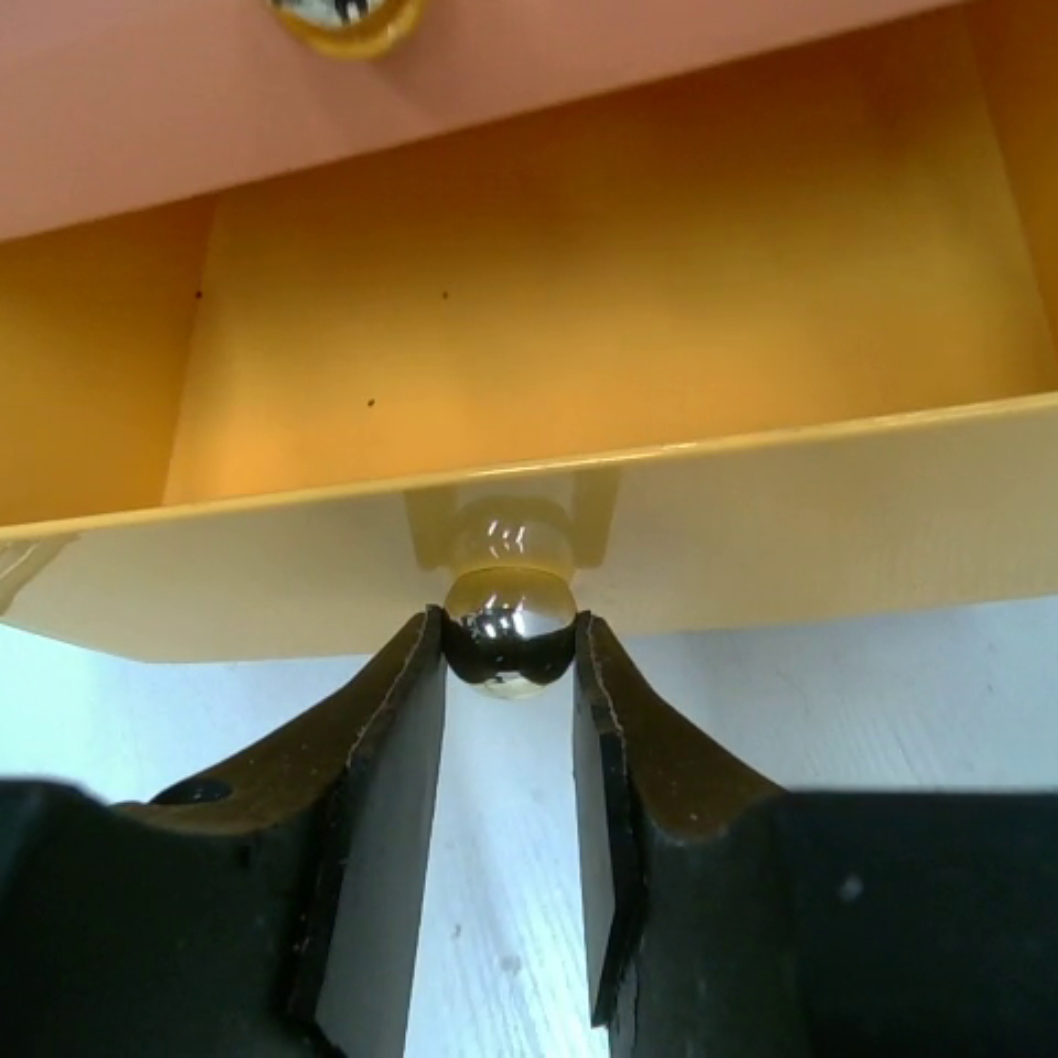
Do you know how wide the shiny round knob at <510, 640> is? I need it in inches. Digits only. 0.8
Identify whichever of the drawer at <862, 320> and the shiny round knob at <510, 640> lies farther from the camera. drawer
